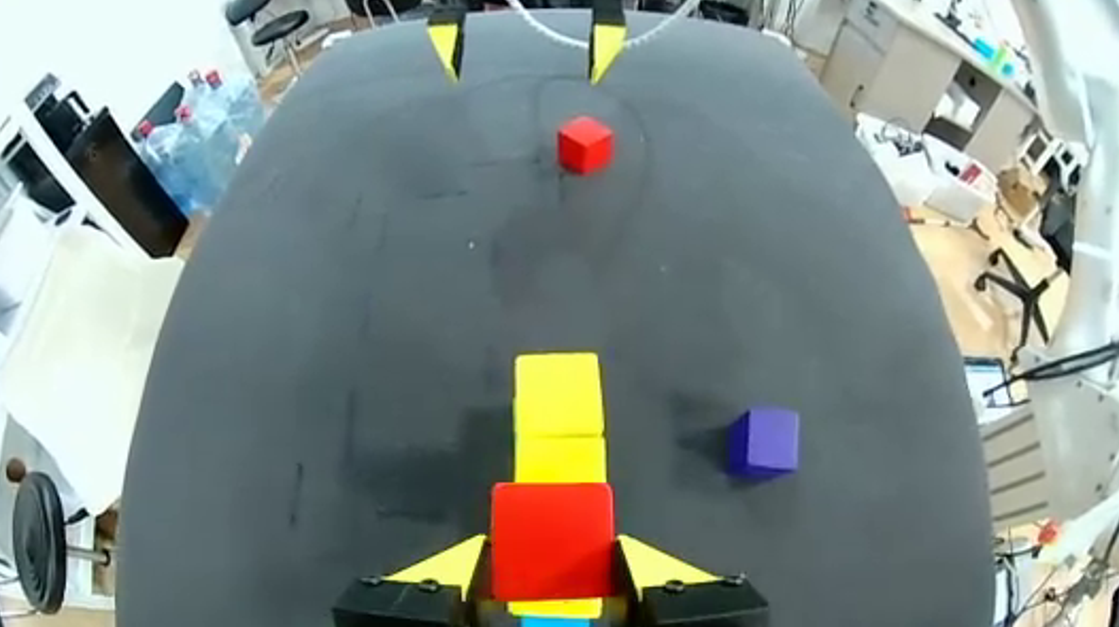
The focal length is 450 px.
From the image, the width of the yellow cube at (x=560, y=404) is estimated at 3.0 cm.
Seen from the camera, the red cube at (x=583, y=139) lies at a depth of 29.9 cm.
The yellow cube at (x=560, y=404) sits 15.5 cm from the camera.
